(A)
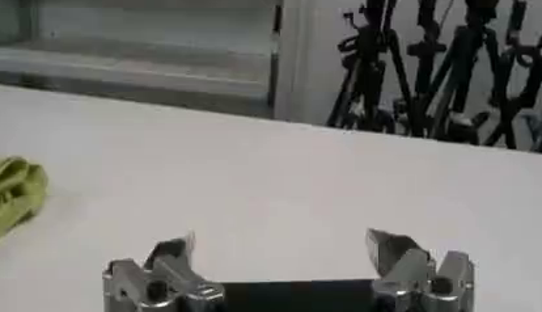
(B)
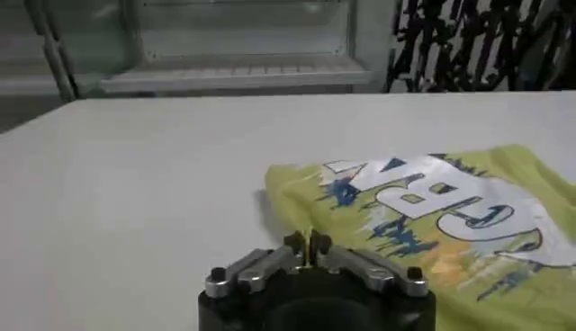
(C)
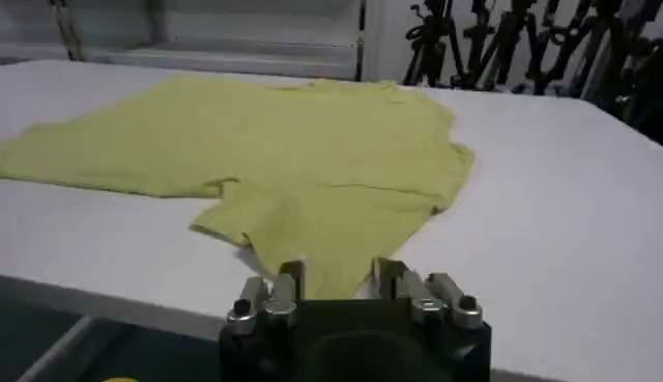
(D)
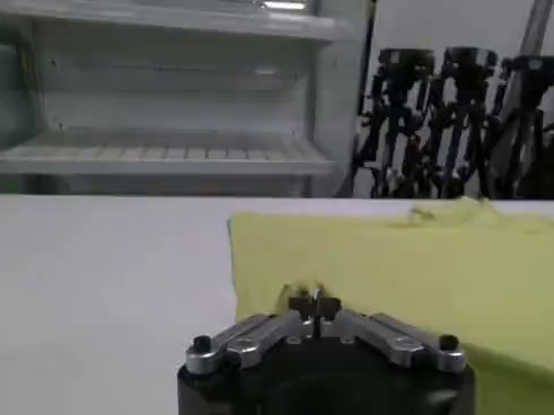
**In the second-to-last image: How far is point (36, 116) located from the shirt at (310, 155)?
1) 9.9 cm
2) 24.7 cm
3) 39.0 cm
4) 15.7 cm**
3

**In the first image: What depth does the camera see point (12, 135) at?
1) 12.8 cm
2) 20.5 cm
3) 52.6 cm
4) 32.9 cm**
3

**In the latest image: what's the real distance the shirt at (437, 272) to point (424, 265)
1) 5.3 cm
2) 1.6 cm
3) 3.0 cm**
2

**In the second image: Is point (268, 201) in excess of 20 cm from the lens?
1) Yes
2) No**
1

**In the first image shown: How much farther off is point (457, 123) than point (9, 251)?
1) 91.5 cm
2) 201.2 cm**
1

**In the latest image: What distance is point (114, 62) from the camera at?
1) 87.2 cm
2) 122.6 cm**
2

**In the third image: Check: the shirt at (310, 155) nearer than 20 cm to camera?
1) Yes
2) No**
2

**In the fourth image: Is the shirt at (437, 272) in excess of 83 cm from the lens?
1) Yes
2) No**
2

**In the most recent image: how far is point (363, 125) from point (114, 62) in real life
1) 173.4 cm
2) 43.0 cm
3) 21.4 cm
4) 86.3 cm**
4

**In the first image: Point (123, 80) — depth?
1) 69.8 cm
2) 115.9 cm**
2

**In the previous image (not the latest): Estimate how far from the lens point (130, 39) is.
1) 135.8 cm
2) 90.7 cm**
1

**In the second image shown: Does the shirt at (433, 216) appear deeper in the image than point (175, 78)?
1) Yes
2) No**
2

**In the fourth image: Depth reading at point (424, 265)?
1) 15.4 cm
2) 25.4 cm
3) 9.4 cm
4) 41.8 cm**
4

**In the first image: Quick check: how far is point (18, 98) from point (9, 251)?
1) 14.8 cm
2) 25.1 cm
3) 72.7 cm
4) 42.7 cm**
4

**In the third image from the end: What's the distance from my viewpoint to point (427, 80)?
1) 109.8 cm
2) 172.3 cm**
1

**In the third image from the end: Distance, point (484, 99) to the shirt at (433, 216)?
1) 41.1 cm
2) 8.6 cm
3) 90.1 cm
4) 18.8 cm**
1

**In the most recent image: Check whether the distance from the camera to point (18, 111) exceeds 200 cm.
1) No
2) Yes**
1

